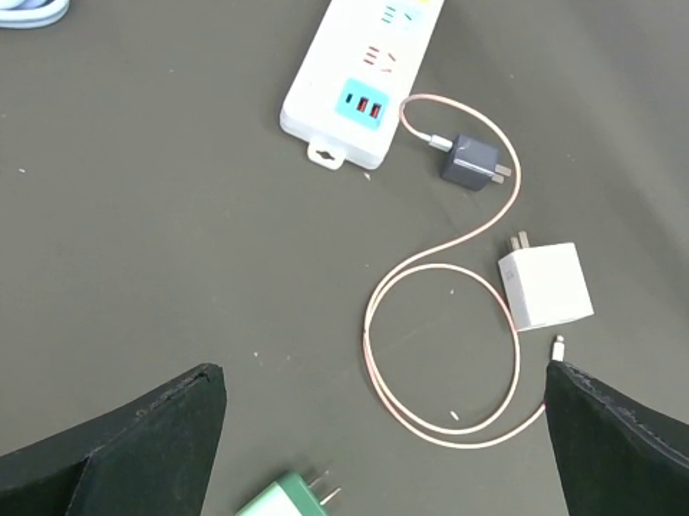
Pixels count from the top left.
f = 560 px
Going straight to the charger block at <361, 66> from the plug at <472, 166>, does the wrist move toward the image's left or right side?
Answer:
left
If I tell a helper to swap the charger block at <361, 66> with the plug, in which direction would they carry the charger block at <361, 66> across the image, right or left?
Answer:
right
After turning the picture upside down, would the charger block at <361, 66> end up nearer the bottom edge than the plug?
Answer:
yes
